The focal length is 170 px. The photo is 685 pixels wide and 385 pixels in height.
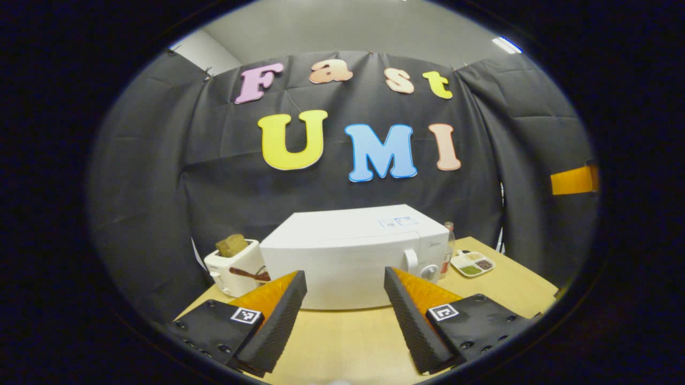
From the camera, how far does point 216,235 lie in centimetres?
68.7

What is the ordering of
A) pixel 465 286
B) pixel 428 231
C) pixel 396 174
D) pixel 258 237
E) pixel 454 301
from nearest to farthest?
pixel 454 301
pixel 428 231
pixel 465 286
pixel 258 237
pixel 396 174

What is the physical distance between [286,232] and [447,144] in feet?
3.185

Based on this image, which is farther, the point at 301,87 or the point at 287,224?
the point at 301,87

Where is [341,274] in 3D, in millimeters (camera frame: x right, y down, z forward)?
(-2, 198, 341)

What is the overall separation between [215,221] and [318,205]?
543 millimetres

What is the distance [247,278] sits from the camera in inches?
17.79

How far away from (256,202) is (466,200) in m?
1.140

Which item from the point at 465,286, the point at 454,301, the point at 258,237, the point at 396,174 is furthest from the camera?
the point at 396,174

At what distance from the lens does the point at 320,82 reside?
0.780m

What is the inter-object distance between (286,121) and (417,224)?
30.49 inches

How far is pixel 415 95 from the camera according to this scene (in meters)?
0.815

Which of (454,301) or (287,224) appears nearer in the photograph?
(454,301)

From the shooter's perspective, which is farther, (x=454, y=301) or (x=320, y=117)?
(x=320, y=117)

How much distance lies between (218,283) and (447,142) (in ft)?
4.282

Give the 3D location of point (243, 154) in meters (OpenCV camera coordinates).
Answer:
(-0.479, -0.228, 0.715)

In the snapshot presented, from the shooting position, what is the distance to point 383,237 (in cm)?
34.5

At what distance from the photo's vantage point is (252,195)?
728 mm

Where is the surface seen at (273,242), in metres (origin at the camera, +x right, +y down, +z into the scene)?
(-0.153, 0.120, 0.348)

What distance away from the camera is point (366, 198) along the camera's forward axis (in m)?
0.817

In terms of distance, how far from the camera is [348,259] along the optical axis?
33.4 centimetres

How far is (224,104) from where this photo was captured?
690 mm

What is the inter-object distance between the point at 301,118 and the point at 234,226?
0.697 metres
